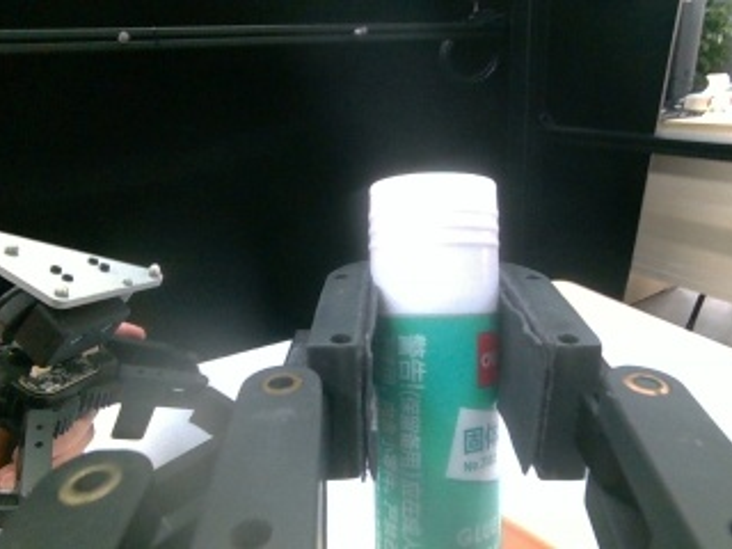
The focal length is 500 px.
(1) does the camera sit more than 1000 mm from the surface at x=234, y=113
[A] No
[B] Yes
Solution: [A] No
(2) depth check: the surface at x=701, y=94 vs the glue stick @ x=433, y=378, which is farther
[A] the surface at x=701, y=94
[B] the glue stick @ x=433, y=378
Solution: [A] the surface at x=701, y=94
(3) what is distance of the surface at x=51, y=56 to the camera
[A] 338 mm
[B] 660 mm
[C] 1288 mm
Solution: [B] 660 mm
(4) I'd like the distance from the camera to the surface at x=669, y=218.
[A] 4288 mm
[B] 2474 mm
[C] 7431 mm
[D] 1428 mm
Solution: [D] 1428 mm
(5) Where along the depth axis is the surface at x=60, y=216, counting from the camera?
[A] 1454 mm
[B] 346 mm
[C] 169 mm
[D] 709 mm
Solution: [D] 709 mm
